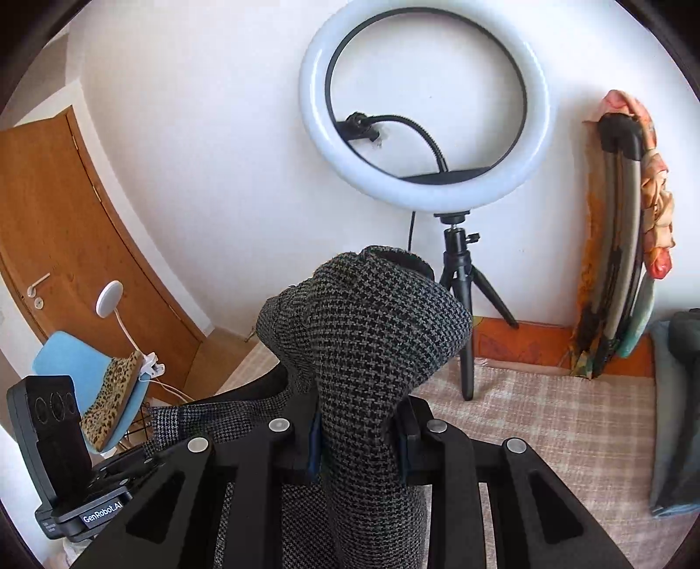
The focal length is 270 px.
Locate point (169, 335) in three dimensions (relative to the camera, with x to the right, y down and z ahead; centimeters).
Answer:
(-108.2, 19.3, 131.9)

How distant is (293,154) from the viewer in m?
0.39

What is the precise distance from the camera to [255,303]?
0.94 metres

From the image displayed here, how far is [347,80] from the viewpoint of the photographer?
24.1 centimetres

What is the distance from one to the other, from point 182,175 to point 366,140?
61.8cm

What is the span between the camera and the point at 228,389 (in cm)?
54.0

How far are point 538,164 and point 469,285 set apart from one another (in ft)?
0.50

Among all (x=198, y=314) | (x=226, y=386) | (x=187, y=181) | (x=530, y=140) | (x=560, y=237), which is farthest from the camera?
(x=198, y=314)

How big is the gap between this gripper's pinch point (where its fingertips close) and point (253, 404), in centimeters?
8.4

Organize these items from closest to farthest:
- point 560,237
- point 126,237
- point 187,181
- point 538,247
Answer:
point 560,237 < point 538,247 < point 187,181 < point 126,237

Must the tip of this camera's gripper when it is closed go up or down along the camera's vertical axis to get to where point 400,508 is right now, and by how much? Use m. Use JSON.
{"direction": "down", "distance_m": 0.036}

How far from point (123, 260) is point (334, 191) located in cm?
143.4

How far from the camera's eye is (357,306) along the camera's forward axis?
0.09m

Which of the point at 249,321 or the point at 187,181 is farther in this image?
the point at 249,321

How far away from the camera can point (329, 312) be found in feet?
0.32

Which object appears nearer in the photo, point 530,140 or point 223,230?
point 530,140

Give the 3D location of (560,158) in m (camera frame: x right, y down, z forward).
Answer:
(0.219, -0.152, 0.189)

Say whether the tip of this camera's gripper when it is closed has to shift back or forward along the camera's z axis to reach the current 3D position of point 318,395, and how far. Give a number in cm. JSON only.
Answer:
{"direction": "back", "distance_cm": 3.6}

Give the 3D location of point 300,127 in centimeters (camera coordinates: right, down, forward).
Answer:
(-7.8, -26.5, 34.0)

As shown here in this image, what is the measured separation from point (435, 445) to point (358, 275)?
0.207ft

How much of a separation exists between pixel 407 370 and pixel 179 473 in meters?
0.08

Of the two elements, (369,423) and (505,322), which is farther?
(505,322)

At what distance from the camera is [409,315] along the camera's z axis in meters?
0.09

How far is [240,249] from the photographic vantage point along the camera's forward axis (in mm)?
715

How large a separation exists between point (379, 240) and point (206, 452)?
1.313ft

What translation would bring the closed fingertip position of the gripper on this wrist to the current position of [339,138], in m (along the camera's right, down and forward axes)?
(-0.014, -0.203, 0.109)

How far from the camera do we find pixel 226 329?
1496mm
